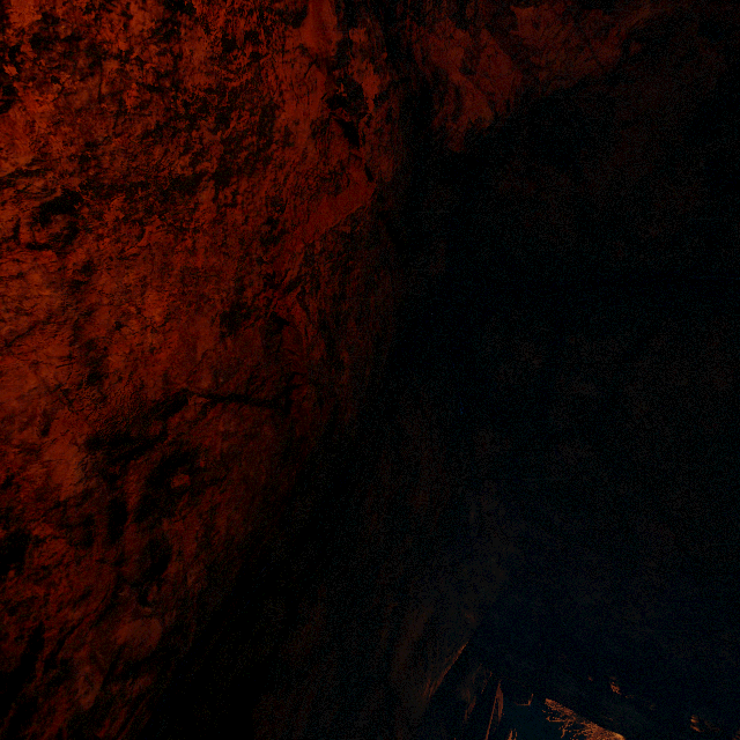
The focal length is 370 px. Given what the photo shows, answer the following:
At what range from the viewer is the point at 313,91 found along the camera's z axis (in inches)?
61.7

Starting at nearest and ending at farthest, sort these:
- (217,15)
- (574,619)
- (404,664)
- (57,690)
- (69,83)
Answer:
(57,690)
(69,83)
(217,15)
(404,664)
(574,619)

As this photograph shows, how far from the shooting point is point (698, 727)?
3.86 metres

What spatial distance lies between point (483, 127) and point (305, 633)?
2974mm

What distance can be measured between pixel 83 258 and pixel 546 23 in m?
2.89

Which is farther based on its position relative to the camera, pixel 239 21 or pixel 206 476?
pixel 239 21

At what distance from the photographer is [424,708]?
3680mm

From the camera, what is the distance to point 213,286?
4.09 ft

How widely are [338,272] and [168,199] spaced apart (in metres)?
0.79

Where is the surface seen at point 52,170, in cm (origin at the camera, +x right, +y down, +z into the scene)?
(-80, -51, 94)

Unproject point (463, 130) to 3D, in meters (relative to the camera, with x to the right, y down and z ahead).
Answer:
(0.58, -1.50, 2.31)

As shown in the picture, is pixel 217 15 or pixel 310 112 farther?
pixel 310 112

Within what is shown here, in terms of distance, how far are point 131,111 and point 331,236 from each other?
0.84 meters

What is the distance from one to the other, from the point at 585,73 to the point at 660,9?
40 cm

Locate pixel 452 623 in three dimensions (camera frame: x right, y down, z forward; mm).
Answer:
(923, 2832, 4129)

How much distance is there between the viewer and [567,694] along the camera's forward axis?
4.19 meters

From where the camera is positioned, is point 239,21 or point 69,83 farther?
point 239,21

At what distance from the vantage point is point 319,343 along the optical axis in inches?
64.6

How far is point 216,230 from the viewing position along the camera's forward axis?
1.26 metres

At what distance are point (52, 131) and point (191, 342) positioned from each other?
0.61m

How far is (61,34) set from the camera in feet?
3.03

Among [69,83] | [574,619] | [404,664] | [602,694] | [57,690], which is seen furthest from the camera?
[574,619]

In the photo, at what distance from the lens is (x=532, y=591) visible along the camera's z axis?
16.4 ft
